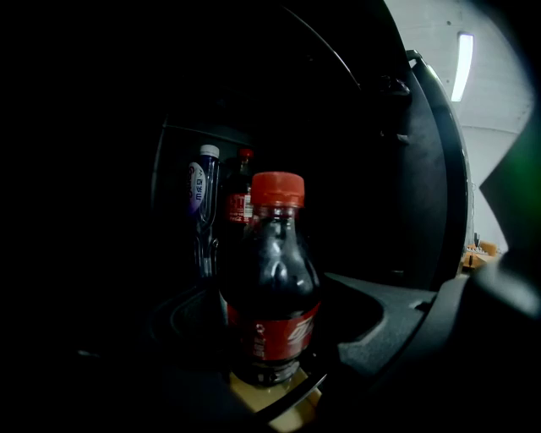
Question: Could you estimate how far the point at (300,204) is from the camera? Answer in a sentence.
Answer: In camera coordinates, the point at (300,204) has a depth of 91 mm.

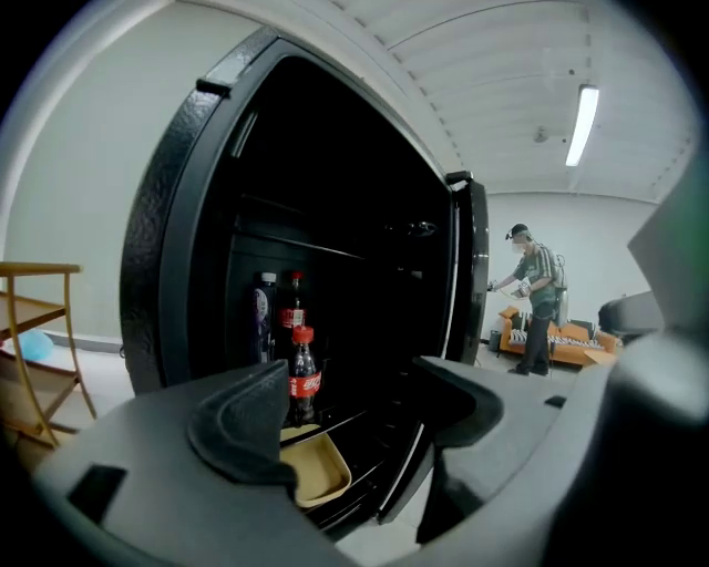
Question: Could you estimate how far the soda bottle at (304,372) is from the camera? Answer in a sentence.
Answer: In camera coordinates, the soda bottle at (304,372) has a depth of 207 mm.

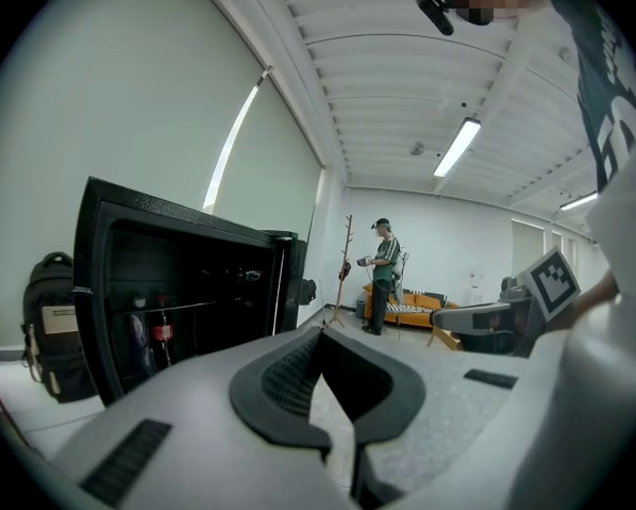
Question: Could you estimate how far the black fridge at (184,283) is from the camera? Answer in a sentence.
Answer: In camera coordinates, the black fridge at (184,283) has a depth of 439 mm.

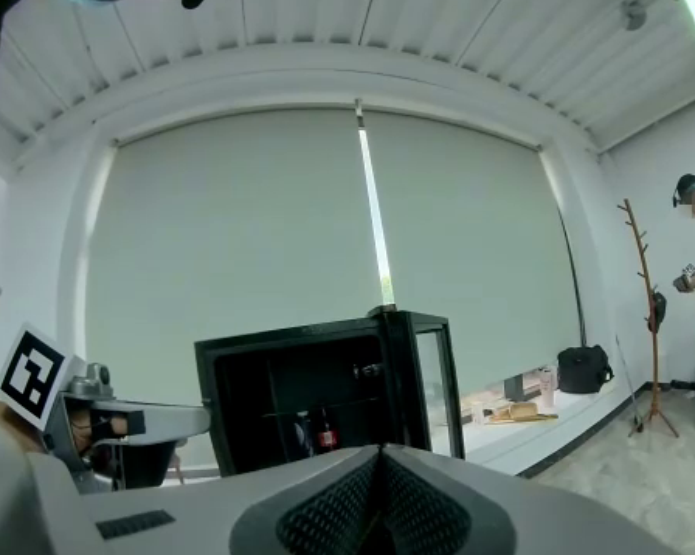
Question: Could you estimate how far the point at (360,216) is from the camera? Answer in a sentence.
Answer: In camera coordinates, the point at (360,216) has a depth of 1295 mm.

